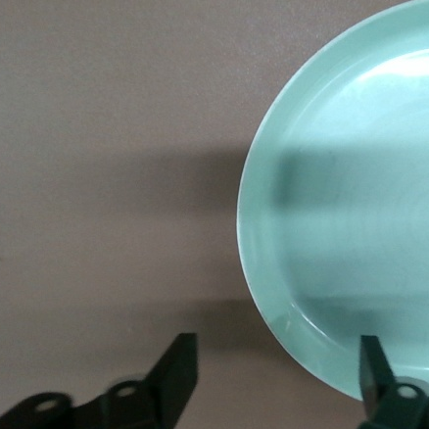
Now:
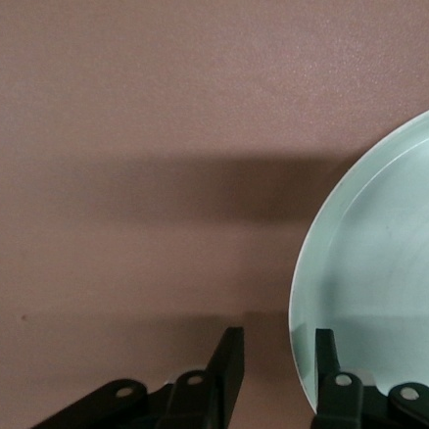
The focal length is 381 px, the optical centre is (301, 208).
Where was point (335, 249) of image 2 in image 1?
[281, 174]
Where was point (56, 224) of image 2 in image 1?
[21, 167]
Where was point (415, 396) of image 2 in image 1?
on the gripper
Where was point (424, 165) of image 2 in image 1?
[359, 86]
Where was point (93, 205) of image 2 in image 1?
[54, 146]
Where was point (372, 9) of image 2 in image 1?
out of view
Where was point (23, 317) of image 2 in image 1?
[0, 259]
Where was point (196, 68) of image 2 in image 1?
[138, 6]
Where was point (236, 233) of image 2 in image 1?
[189, 166]
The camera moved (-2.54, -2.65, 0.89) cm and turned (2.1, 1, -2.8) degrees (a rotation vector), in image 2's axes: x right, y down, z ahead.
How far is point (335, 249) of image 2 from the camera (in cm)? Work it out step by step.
Match in image 1: (281, 174)
Lens distortion: small
With the camera's turn undone = (281, 174) rotated by (-2.1, -1, 2.8) degrees = (276, 187)
Parallax in y = 187 - 249 = -62 px
Pixels from centre = 187 - 208 = -21 px
Depth = (focal length · move down - pixels from centre · move ahead) / parallax = (381 · (-2.65) - (-21) · 0.89) / (-62) = (-1009.65 - (-18.69)) / (-62) = -990.96 / (-62) = 16.0 cm
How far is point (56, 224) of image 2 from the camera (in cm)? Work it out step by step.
Match in image 1: (21, 167)
Lens distortion: small
With the camera's turn undone = (21, 167) rotated by (-2.1, -1, 2.8) degrees = (14, 167)
Parallax in y = 167 - 224 = -57 px
Pixels from centre = 167 - 208 = -41 px
Depth = (focal length · move down - pixels from centre · move ahead) / parallax = (381 · (-2.65) - (-41) · 0.89) / (-57) = (-1009.65 - (-36.49)) / (-57) = -973.16 / (-57) = 17.1 cm
